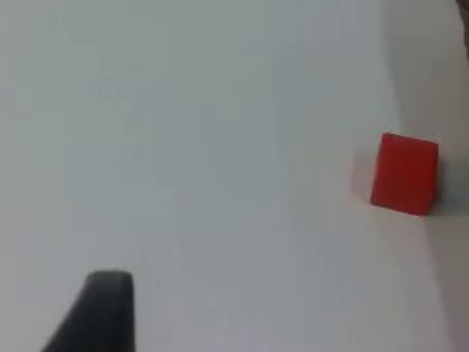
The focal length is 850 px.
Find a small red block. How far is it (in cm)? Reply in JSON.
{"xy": [404, 188], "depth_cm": 43.7}
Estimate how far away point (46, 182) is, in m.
0.474
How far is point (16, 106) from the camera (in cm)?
51.1
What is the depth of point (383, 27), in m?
0.544
